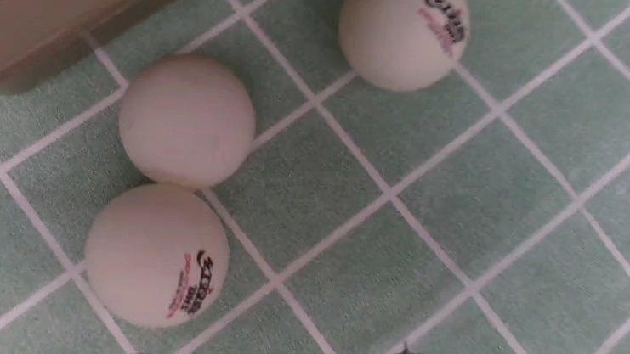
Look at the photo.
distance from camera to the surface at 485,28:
29.1 centimetres
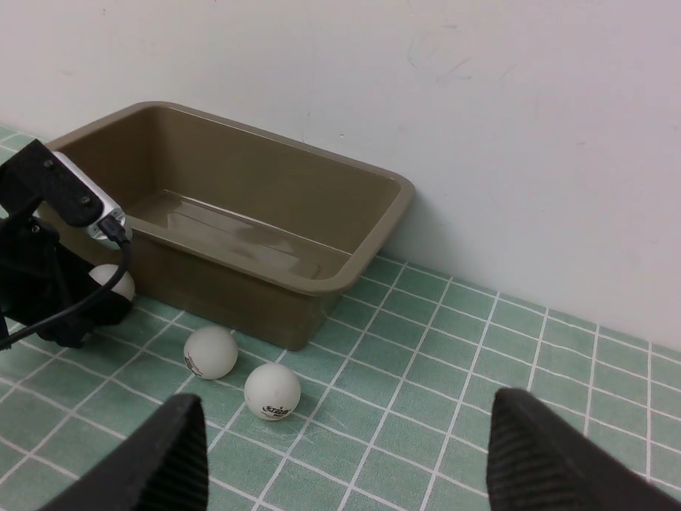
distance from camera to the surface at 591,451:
9.3 centimetres
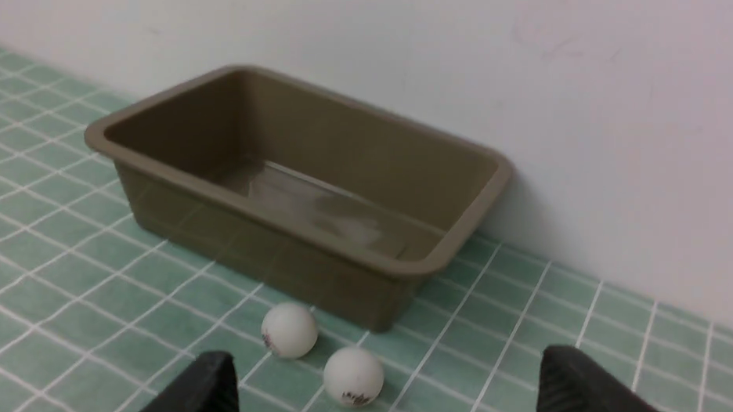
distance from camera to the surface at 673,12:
43.1 centimetres
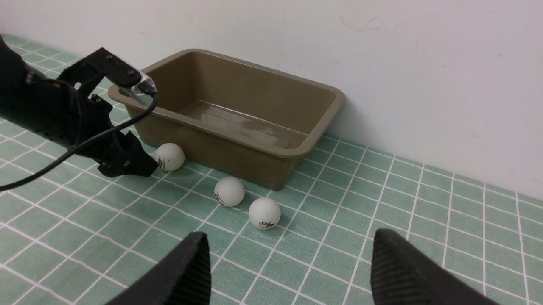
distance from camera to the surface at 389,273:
10.3 centimetres
